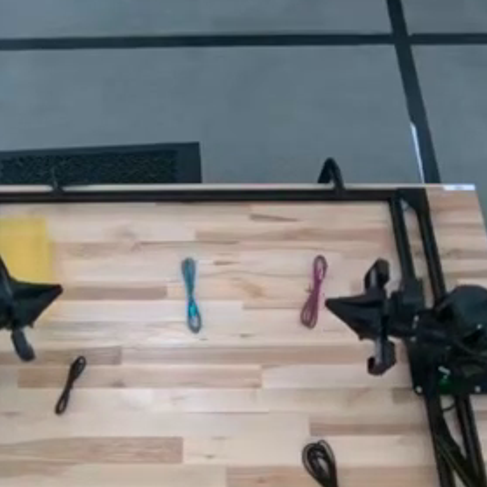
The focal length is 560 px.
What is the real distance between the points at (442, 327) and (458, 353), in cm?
10.6
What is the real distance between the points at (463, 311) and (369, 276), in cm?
18.0
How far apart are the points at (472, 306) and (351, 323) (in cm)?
16.6
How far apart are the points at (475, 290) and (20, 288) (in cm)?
68.0
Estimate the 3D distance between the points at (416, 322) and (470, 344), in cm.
14.6
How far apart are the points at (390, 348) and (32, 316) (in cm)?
55.4
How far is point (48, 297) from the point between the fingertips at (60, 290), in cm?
2.6
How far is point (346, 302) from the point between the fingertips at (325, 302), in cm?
3.3
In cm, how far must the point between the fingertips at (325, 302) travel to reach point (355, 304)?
4.8
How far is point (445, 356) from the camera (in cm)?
91.1
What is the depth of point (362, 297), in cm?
84.1
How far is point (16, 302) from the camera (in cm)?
91.5
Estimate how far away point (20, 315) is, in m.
0.873
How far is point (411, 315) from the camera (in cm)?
77.2
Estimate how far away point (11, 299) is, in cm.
90.0
